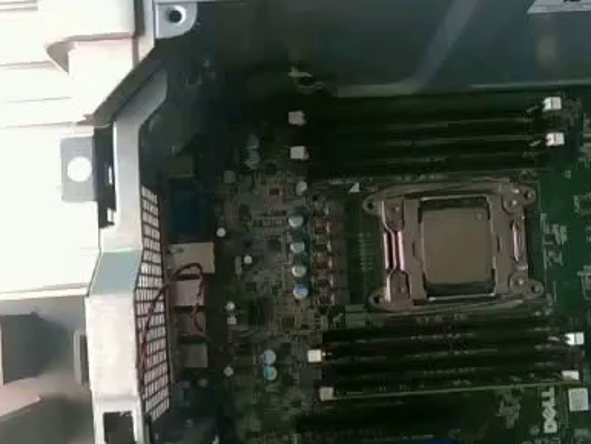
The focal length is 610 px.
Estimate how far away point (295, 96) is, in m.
0.353
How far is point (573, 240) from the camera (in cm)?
36.2
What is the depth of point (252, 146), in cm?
35.6
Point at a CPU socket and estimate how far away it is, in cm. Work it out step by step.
Position in the image: (455, 248)
Opposite edges: (384, 251), (525, 240)
Span in the image = sqrt((525 - 384)^2 + (251 - 240)^2) = 141 px
Physical span ≈ 8.3 cm
Distance = focal length * physical span / span in the image = 610 * 8.3 / 141 = 35.9 cm
